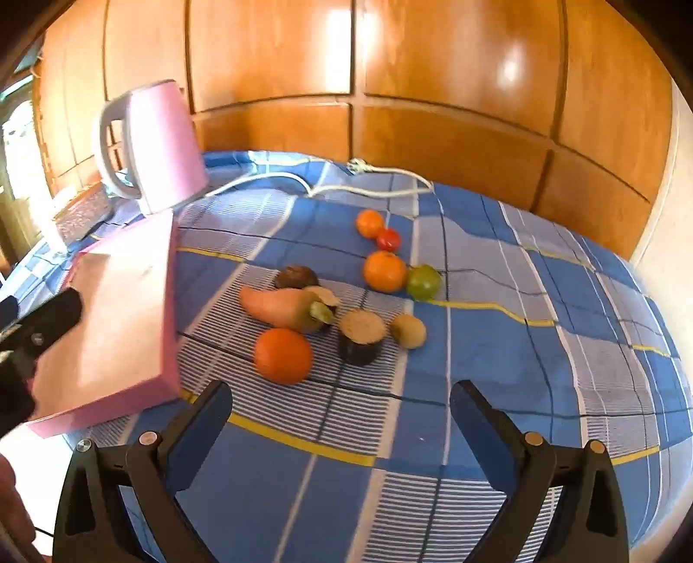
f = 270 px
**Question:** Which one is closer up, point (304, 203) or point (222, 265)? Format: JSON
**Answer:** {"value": "point (222, 265)"}

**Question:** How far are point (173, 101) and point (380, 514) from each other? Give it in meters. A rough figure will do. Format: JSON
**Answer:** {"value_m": 0.53}

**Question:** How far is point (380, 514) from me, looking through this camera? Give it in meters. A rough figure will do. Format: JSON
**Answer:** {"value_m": 0.11}

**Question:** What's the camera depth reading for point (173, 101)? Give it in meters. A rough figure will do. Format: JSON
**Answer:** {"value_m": 0.26}

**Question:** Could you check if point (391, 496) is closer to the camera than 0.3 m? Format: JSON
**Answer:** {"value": true}

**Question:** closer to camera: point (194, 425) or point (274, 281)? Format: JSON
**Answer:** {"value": "point (194, 425)"}

